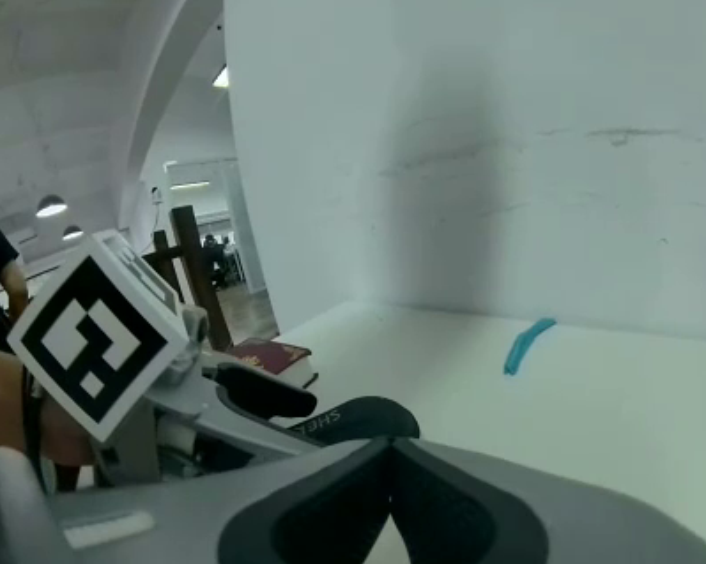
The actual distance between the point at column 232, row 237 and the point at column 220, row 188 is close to 0.8m.
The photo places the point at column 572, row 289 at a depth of 0.3m.
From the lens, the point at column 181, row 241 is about 1.7m away.
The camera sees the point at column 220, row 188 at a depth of 4.2m.
